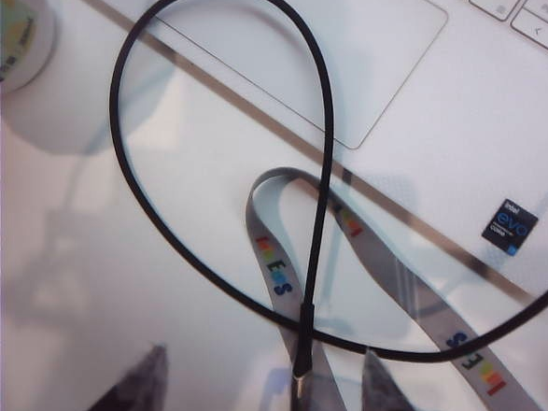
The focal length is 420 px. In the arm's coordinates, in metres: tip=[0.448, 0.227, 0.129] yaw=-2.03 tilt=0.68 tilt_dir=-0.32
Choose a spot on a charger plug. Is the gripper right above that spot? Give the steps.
Charger plug: at (302, 379)
Where the gripper would land: (305, 304)
Error right in the picture ≈ -0.002 m
Error up in the picture ≈ -0.030 m
Picture right, in the arm's axes = (cos(yaw), sin(yaw)) = (cos(-2.03), sin(-2.03)) = (-0.443, -0.896)
Picture up, in the arm's axes = (-sin(yaw), cos(yaw)) = (0.896, -0.443)
Move = error right * picture right + error up * picture up = -0.002 * (-0.443, -0.896) + (-0.030) * (0.896, -0.443) = (-0.026, 0.015) m
New position = tip + move = (0.448, 0.227) + (-0.026, 0.015) = (0.422, 0.242) m
Length of the move = sqrt((-0.026)^2 + 0.015^2) = 0.030 m
Lined up (within 0.02 m)? 0.030 >= 0.02, so no
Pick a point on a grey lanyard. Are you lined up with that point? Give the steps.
Grey lanyard: at (271, 264)
Where the gripper would land: (305, 304)
Error right in the picture ≈ -0.015 m
Error up in the picture ≈ 0.015 m
Picture right, in the arm's axes = (cos(yaw), sin(yaw)) = (cos(-2.03), sin(-2.03)) = (-0.443, -0.896)
Picture up, in the arm's axes = (-sin(yaw), cos(yaw)) = (0.896, -0.443)
Move = error right * picture right + error up * picture up = -0.015 * (-0.443, -0.896) + 0.015 * (0.896, -0.443) = (0.020, 0.007) m
New position = tip + move = (0.448, 0.227) + (0.020, 0.007) = (0.468, 0.234) m
Length of the move = sqrt(0.020^2 + 0.007^2) = 0.021 m
Lined up (within 0.02 m)? 0.021 >= 0.02, so no
